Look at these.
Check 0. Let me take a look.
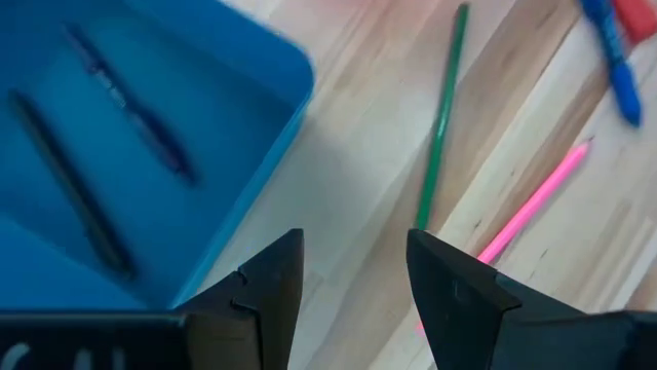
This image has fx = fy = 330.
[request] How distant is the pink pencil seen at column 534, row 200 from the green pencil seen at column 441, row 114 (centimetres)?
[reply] 8.5
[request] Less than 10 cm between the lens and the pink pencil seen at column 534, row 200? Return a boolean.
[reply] false
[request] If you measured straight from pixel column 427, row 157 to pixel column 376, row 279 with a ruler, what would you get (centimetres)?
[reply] 8.8
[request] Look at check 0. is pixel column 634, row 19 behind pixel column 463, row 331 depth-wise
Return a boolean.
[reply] true
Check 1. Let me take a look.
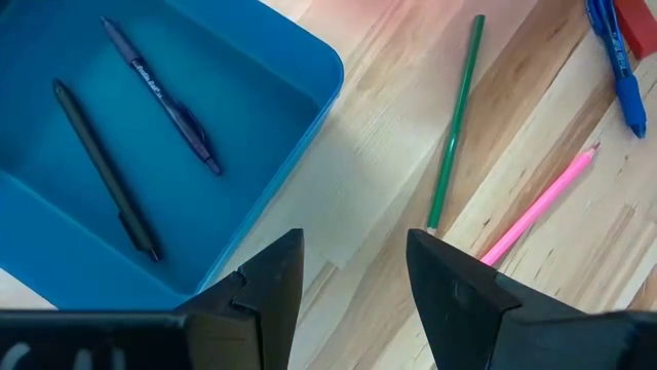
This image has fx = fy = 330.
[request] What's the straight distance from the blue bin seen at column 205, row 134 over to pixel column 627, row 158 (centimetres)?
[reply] 30.7
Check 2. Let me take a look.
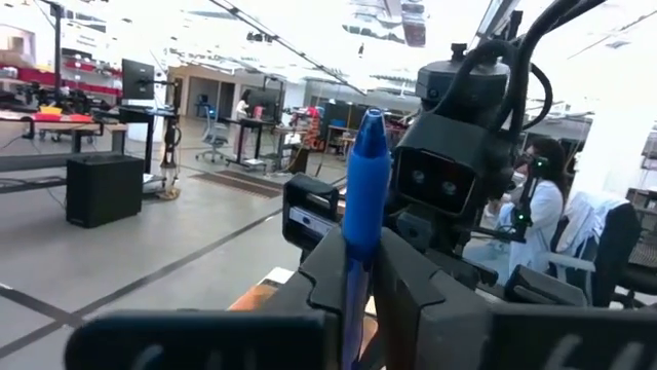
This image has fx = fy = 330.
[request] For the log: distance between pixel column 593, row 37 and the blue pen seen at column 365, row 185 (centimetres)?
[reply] 556.7
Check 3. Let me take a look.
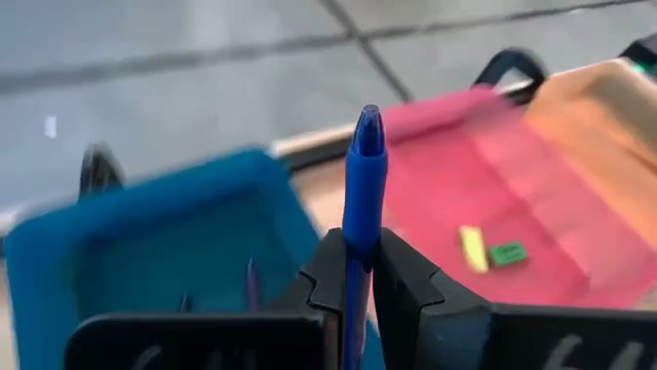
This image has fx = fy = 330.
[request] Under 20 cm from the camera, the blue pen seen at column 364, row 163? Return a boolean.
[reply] true
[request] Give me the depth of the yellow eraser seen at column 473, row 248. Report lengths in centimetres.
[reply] 34.1
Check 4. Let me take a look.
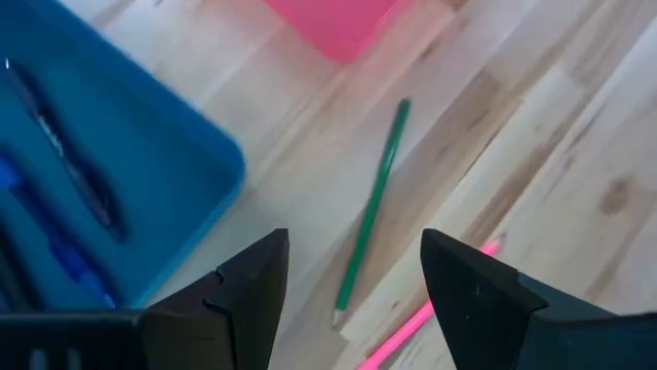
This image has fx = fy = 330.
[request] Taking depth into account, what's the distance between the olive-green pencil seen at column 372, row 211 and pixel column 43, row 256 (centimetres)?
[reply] 21.9
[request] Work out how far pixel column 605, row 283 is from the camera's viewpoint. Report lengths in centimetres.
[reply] 26.1
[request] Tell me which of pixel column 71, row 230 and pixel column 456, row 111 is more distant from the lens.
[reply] pixel column 456, row 111
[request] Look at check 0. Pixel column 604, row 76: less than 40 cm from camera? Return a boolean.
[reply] true
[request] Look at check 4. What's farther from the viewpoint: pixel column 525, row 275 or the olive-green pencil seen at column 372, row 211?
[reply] olive-green pencil seen at column 372, row 211
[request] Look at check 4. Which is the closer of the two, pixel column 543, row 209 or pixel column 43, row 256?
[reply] pixel column 43, row 256
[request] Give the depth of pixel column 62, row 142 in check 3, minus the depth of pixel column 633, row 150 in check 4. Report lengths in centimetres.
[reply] 102.7
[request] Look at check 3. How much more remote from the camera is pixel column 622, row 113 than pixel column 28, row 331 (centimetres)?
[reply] 32.6
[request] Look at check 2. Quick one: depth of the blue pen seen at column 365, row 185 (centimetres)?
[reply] 8.2
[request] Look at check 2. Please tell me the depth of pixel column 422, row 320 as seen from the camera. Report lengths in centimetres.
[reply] 6.3
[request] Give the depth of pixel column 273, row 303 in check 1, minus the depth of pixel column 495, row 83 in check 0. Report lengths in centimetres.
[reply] -16.3
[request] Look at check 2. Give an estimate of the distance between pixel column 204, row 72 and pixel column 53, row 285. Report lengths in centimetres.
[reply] 409.8
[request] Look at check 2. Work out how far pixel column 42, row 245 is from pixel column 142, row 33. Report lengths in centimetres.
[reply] 344.6
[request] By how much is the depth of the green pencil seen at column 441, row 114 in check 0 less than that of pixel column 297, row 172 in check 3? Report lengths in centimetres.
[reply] 13.3
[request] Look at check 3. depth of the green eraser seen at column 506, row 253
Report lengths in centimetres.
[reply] 34.7
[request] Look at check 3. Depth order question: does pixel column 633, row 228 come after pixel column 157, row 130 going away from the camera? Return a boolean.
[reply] false
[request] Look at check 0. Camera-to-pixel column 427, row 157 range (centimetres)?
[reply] 22.6
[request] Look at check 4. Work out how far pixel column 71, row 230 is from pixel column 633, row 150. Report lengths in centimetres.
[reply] 43.3
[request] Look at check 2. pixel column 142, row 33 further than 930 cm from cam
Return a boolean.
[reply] false
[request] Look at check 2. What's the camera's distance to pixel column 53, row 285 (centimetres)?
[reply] 209.6
